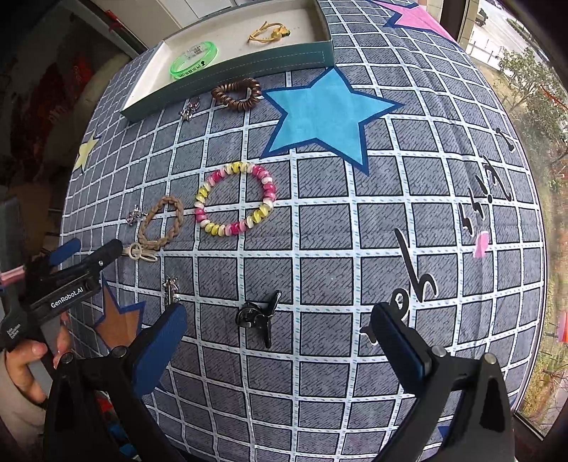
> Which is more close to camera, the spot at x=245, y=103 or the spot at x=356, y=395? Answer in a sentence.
The spot at x=356, y=395 is nearer.
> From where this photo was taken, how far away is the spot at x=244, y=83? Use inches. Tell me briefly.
7.1 in.
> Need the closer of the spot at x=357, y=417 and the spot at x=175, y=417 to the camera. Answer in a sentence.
Pretty sure it's the spot at x=357, y=417.
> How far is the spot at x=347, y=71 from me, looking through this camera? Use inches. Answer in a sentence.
It's about 6.5 in away.
